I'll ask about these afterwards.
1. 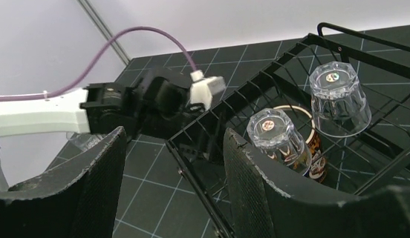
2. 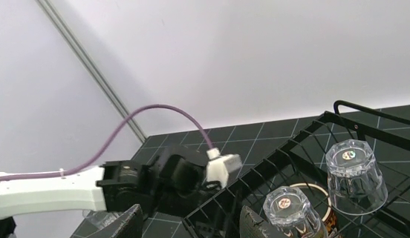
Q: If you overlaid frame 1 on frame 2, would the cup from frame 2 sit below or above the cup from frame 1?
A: Below.
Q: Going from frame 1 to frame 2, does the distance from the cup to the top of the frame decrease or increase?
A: Increase.
